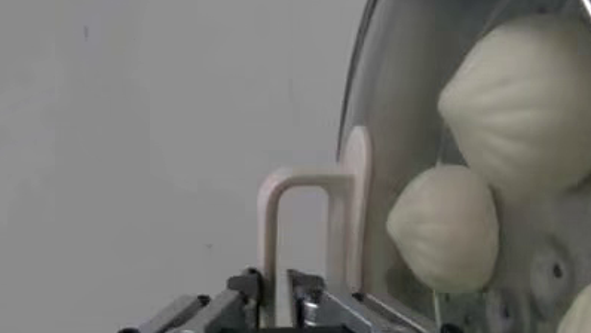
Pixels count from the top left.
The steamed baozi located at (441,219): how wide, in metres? 0.060 metres
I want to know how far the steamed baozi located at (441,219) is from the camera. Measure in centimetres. 27.5 centimetres
